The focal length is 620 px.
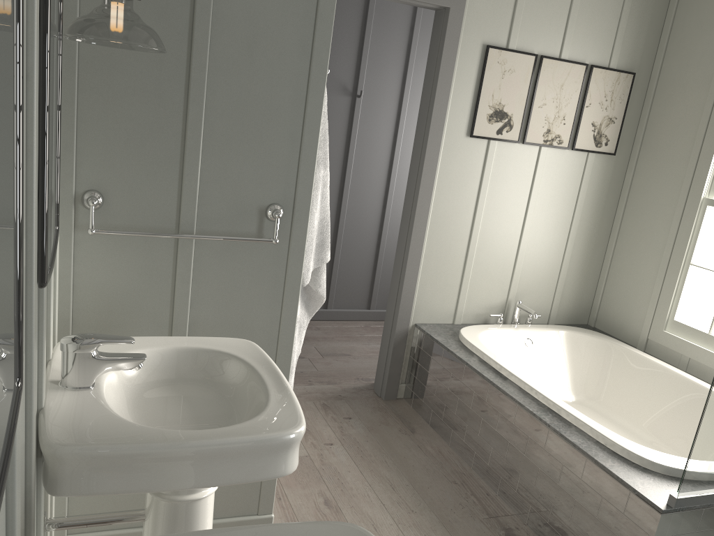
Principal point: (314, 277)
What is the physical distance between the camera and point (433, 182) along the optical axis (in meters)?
3.25

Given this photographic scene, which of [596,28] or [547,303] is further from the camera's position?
[547,303]

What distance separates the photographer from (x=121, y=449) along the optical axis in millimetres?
1158

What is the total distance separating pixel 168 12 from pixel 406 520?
80.5 inches

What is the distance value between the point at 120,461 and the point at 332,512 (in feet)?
4.99

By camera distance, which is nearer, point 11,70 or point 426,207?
point 11,70

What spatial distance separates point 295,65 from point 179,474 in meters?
1.22

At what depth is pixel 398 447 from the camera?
3.06m

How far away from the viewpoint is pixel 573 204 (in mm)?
3612

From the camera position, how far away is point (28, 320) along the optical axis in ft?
3.15

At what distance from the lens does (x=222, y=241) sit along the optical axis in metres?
1.93

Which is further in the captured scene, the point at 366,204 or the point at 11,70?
the point at 366,204

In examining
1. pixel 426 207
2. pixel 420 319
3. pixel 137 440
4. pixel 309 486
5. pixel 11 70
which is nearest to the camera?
pixel 11 70

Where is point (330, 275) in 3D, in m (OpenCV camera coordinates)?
(0.12, -0.02, 4.70)

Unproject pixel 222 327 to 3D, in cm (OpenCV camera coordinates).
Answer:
(-30, 16, 202)

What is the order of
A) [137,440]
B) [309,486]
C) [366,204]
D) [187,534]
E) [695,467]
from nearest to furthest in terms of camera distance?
[187,534], [137,440], [695,467], [309,486], [366,204]

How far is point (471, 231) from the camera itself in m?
3.43

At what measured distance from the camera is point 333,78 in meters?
4.27

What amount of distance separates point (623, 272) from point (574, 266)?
27cm

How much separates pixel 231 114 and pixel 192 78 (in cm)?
15

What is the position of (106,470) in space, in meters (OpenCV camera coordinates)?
(-0.39, 0.37, 1.17)

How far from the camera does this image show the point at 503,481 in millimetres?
2723

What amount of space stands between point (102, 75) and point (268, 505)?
157 cm
